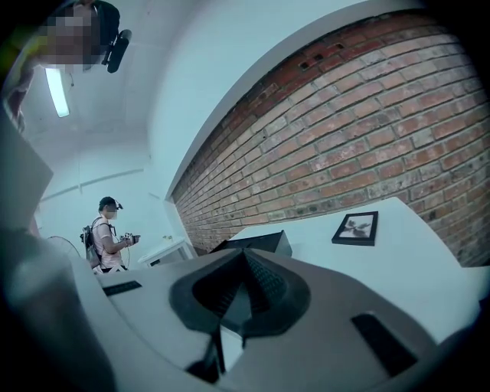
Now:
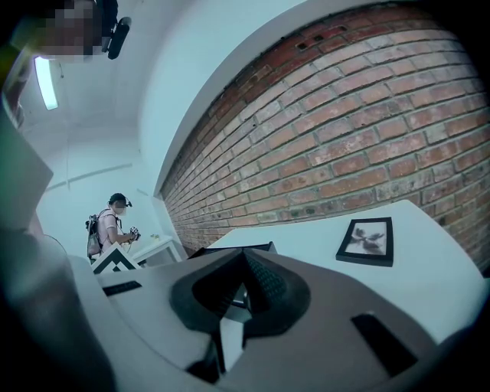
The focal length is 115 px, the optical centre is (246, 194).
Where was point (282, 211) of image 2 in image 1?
[289, 210]
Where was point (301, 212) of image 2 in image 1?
[305, 210]
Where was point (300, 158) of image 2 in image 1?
[303, 165]
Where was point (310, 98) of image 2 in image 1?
[311, 114]
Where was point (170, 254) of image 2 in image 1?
[181, 254]
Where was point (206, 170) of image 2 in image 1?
[220, 175]
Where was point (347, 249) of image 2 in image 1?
[340, 235]
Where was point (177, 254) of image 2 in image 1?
[190, 254]
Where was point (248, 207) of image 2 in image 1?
[259, 207]
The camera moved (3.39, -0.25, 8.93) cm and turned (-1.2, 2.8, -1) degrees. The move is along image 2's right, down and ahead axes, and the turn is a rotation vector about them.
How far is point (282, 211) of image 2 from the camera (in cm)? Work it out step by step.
In image 1: (289, 210)
Lens distortion: small
Corrected for the turn = (289, 210) rotated by (1.2, -2.8, 1) degrees = (282, 208)
Parallax in y = 208 - 211 = -3 px, too small to triangulate
Estimated depth ~ 46.9 cm
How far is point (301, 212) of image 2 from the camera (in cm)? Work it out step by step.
In image 1: (305, 210)
Lens distortion: small
Corrected for the turn = (305, 210) rotated by (1.2, -2.8, 1) degrees = (298, 208)
Parallax in y = 208 - 212 = -4 px, too small to triangulate
Estimated depth ~ 41.8 cm
